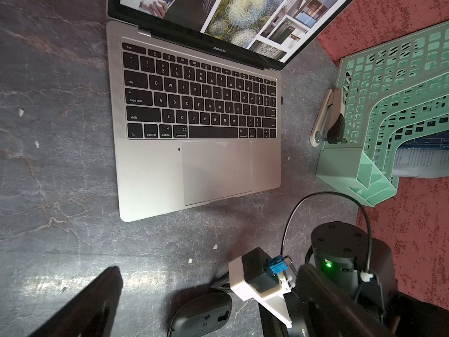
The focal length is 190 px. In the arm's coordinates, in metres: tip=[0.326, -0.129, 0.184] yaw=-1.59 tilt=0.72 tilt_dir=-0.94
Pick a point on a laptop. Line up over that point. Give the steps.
Laptop: at (199, 56)
Where the gripper would land: (132, 205)
Error right in the picture ≈ 0.094 m
Error up in the picture ≈ 0.187 m
Picture right, in the arm's axes = (cos(yaw), sin(yaw)) = (cos(-1.59), sin(-1.59)) = (-0.019, -1.000)
Picture up, in the arm's axes = (-sin(yaw), cos(yaw)) = (1.000, -0.019)
Move = error right * picture right + error up * picture up = 0.094 * (-0.019, -1.000) + 0.187 * (1.000, -0.019) = (0.185, -0.098) m
Goal = tip + move = (0.326, -0.129) + (0.185, -0.098) = (0.511, -0.227) m
Distance to move = sqrt(0.185^2 + (-0.098)^2) = 0.209 m
Lined up to begin with (within 0.02 m)? 0.209 >= 0.02, so no
